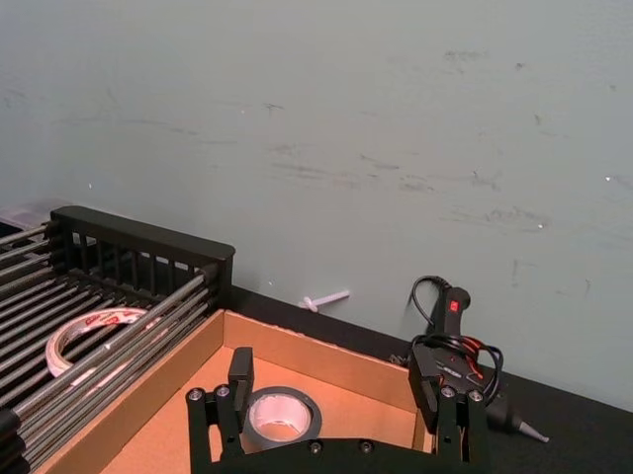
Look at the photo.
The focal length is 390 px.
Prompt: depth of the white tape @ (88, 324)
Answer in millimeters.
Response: 354 millimeters

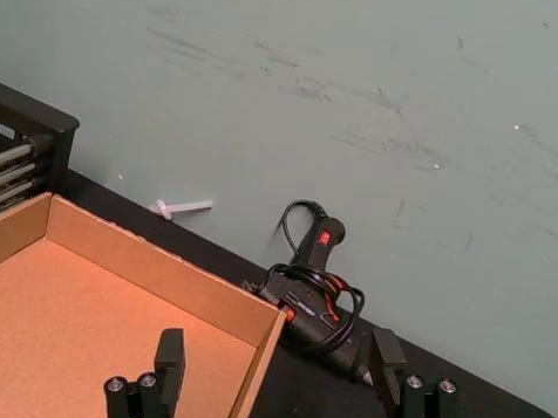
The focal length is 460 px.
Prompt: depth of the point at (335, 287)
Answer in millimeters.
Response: 363 millimeters

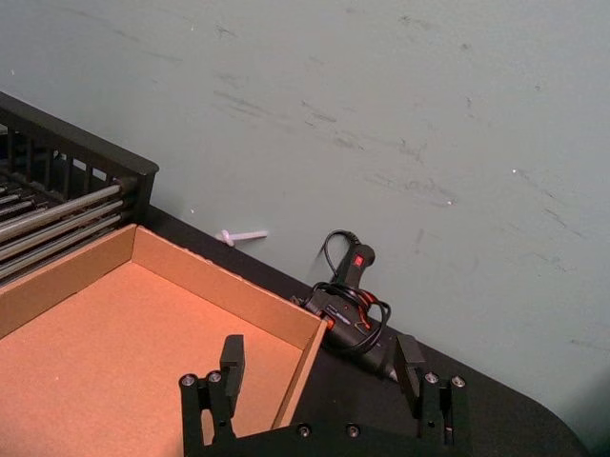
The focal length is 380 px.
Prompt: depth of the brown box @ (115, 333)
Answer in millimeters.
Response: 287 millimeters

